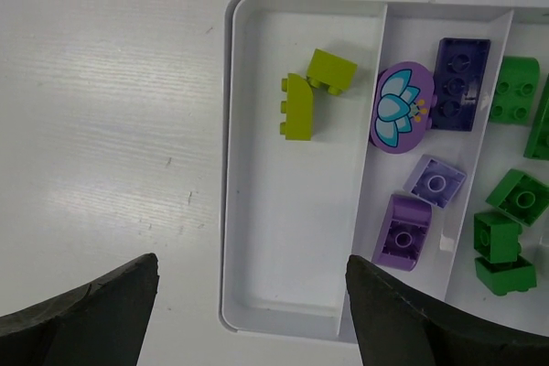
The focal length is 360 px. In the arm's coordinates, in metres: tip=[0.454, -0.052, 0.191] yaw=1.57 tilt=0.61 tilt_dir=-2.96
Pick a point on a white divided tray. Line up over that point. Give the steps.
White divided tray: pixel (306, 201)
Where the gripper would land: (283, 185)
Gap right in the picture ≈ 0.020 m
Gap up in the picture ≈ -0.013 m
Picture right, in the arm's axes = (cos(yaw), sin(yaw)) = (cos(1.57), sin(1.57)) = (0.001, 1.000)
Picture up, in the arm's axes = (-sin(yaw), cos(yaw)) = (-1.000, 0.001)
Move = gap right × picture right + gap up × picture up = 0.020 × (0.001, 1.000) + (-0.013) × (-1.000, 0.001) = (0.013, 0.020) m
New position = tip + move = (0.454, -0.052) + (0.013, 0.020) = (0.467, -0.032) m
Length of the move = √(0.013² + 0.020²) = 0.024 m
Already lined up (within 0.02 m)? 0.024 ≥ 0.02, so no
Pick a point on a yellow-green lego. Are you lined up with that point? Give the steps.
Yellow-green lego: pixel (297, 107)
Where the gripper would land: (283, 185)
Gap right in the picture ≈ 0.012 m
Gap up in the picture ≈ 0.065 m
Picture right, in the arm's axes = (cos(yaw), sin(yaw)) = (cos(1.57), sin(1.57)) = (0.001, 1.000)
Picture up, in the arm's axes = (-sin(yaw), cos(yaw)) = (-1.000, 0.001)
Move = gap right × picture right + gap up × picture up = 0.012 × (0.001, 1.000) + 0.065 × (-1.000, 0.001) = (-0.065, 0.012) m
New position = tip + move = (0.454, -0.052) + (-0.065, 0.012) = (0.389, -0.040) m
Length of the move = √((-0.065)² + 0.012²) = 0.066 m
Lined up (within 0.02 m)? 0.066 ≥ 0.02, so no
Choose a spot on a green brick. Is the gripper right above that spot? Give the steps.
Green brick: pixel (522, 197)
Where the gripper would land: (283, 185)
Gap right in the picture ≈ 0.188 m
Gap up in the picture ≈ -0.001 m
Picture right, in the arm's axes = (cos(yaw), sin(yaw)) = (cos(1.57), sin(1.57)) = (0.001, 1.000)
Picture up, in the arm's axes = (-sin(yaw), cos(yaw)) = (-1.000, 0.001)
Move = gap right × picture right + gap up × picture up = 0.188 × (0.001, 1.000) + (-0.001) × (-1.000, 0.001) = (0.001, 0.188) m
New position = tip + move = (0.454, -0.052) + (0.001, 0.188) = (0.455, 0.136) m
Length of the move = √(0.001² + 0.188²) = 0.188 m
Lined up (within 0.02 m)? 0.188 ≥ 0.02, so no
